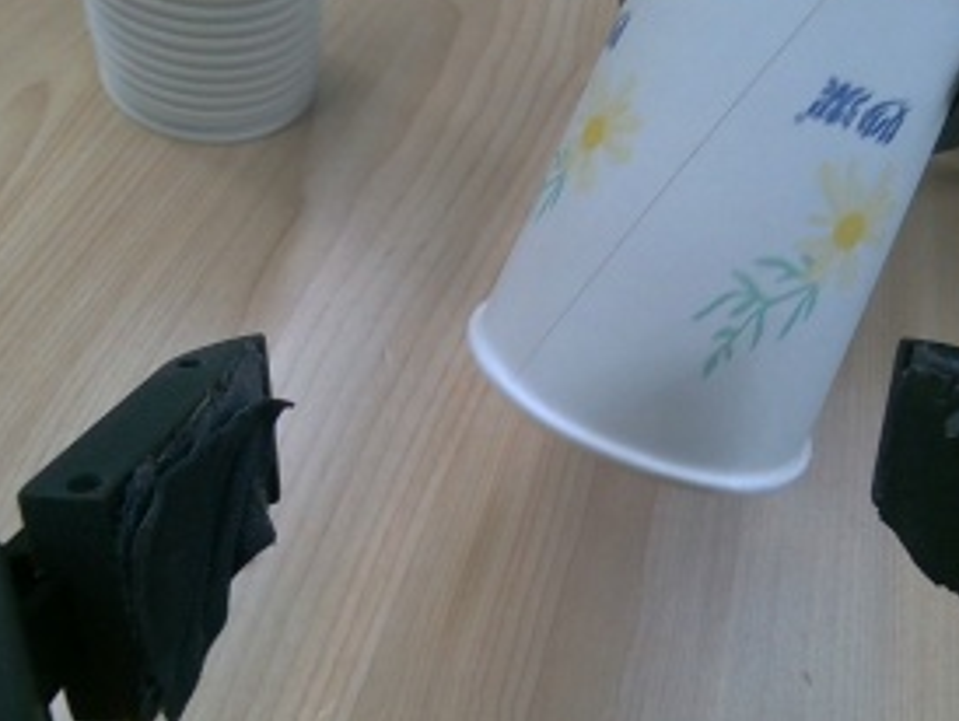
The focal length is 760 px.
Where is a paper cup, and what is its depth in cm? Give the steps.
Position in the image: (663, 327)
Edges: (570, 124), (885, 251)
Size in pixels = √((885 − 570)² + (251 − 124)²) = 340 px
True size ≈ 5.5 cm
Distance = focal length × true size / size in pixels = 760 × 5.5 / 340 = 12.3 cm
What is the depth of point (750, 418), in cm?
12.3
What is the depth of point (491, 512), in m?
0.212
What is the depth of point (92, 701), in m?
0.070
